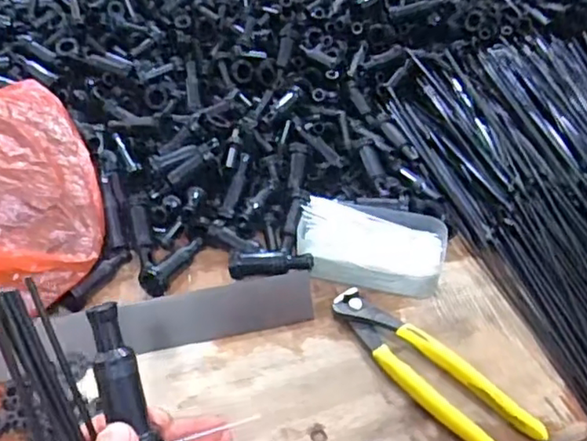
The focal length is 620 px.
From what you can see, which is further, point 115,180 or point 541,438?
point 115,180

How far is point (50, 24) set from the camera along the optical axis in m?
0.69

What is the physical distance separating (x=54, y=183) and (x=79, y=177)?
0.02 m

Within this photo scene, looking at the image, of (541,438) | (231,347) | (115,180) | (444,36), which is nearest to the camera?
(541,438)

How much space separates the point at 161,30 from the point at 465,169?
1.189ft

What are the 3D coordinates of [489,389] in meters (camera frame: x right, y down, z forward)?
(0.133, 0.115, 0.419)

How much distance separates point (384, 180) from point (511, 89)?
200 millimetres

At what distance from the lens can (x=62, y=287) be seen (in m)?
0.45

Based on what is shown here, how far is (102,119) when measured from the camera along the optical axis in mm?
614

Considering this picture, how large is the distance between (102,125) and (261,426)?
337 mm

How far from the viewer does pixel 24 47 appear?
673 mm

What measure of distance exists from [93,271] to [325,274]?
182 millimetres

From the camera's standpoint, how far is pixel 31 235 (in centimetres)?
47.0

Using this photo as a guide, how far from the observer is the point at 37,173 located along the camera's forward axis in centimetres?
48.2

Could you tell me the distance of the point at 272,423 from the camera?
40.8 centimetres

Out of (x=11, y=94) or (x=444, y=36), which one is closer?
(x=11, y=94)

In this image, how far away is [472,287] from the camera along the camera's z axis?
0.51 m

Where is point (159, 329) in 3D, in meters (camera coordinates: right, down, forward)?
(-0.098, 0.080, 0.453)

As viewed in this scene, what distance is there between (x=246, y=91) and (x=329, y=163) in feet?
0.44

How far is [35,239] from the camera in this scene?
46.9 centimetres

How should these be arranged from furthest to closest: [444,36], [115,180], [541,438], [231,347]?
[444,36]
[115,180]
[231,347]
[541,438]

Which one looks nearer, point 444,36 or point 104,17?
point 104,17

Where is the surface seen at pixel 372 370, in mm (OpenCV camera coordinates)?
(56, 107, 439)
